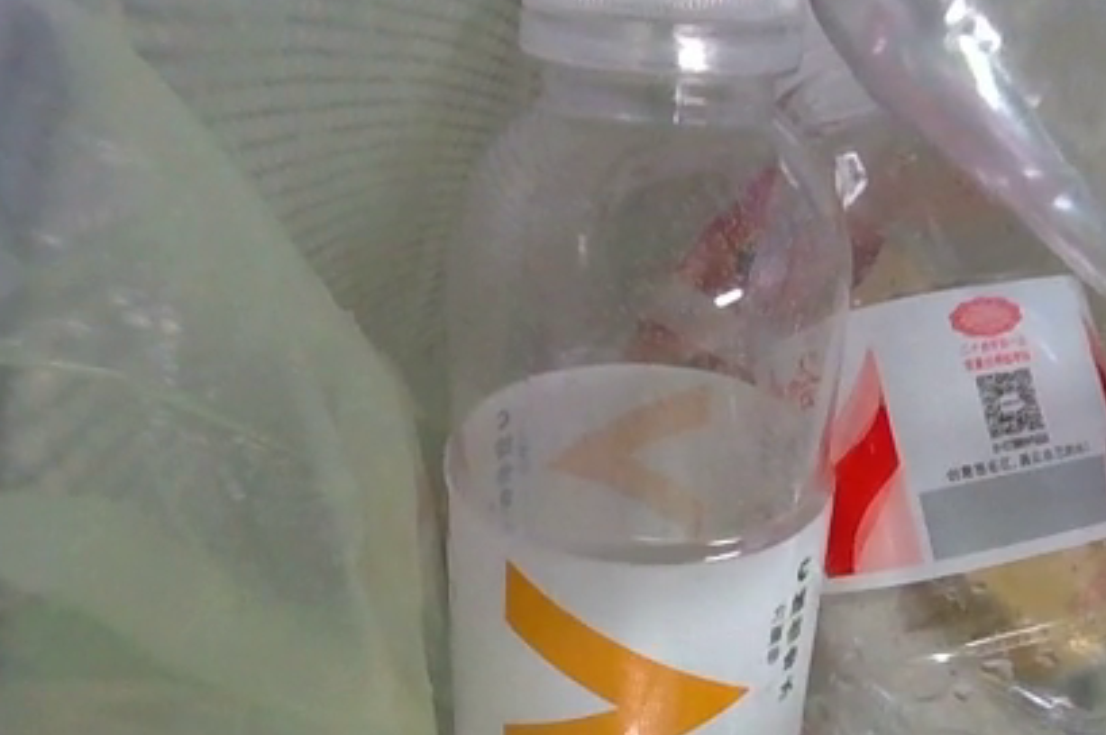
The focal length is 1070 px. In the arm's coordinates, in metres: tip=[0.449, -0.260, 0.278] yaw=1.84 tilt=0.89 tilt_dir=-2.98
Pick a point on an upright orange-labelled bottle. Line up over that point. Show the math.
Upright orange-labelled bottle: pixel (647, 558)
Going straight down, the gripper lands at: (617, 731)
Gap right in the picture ≈ 0.003 m
Gap up in the picture ≈ 0.024 m
Picture right, in the arm's axes = (cos(yaw), sin(yaw)) = (cos(1.84), sin(1.84)) = (-0.266, 0.964)
Picture up, in the arm's axes = (-sin(yaw), cos(yaw)) = (-0.964, -0.266)
Move = gap right × picture right + gap up × picture up = 0.003 × (-0.266, 0.964) + 0.024 × (-0.964, -0.266) = (-0.024, -0.003) m
New position = tip + move = (0.449, -0.260) + (-0.024, -0.003) = (0.425, -0.263) m
Distance to move = √((-0.024)² + (-0.003)²) = 0.024 m
Lined up already (within 0.02 m)? 0.024 ≥ 0.02, so no
